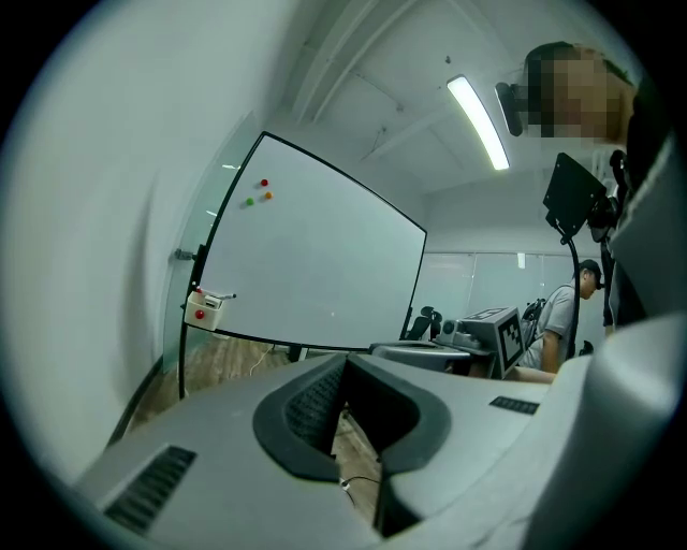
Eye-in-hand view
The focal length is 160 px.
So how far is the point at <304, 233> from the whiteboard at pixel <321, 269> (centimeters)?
18.0
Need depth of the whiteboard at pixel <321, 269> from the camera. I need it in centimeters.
74.7
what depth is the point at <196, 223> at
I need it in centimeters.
102.0
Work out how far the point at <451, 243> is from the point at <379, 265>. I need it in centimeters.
288.4
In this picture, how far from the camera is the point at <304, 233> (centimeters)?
69.7
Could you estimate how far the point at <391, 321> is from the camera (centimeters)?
99.8
